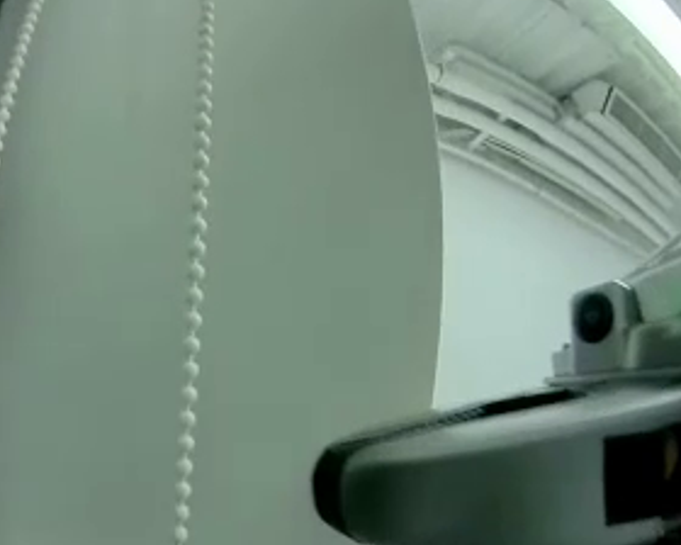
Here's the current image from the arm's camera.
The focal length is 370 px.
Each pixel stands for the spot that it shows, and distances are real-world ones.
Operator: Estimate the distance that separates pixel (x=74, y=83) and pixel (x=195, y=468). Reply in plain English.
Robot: About 19.1 centimeters.
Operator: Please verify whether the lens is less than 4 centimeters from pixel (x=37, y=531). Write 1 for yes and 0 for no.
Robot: 0
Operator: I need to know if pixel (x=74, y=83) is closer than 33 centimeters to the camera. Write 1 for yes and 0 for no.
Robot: 1
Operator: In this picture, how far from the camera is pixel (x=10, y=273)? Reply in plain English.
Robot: 11.5 centimeters from the camera.
